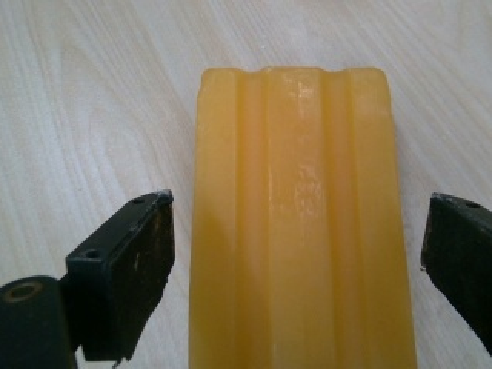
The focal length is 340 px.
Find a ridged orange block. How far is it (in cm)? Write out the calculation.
Pixel: (300, 302)
Opposite edges: (194, 218), (400, 218)
Span in the image = 400 - 194 = 206 px
True span ≈ 6.9 cm
Depth = focal length × true span / span in the image = 340 × 6.9 / 206 = 11.4 cm
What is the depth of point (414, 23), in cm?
16.2
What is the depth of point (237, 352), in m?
0.101
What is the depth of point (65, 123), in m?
0.153
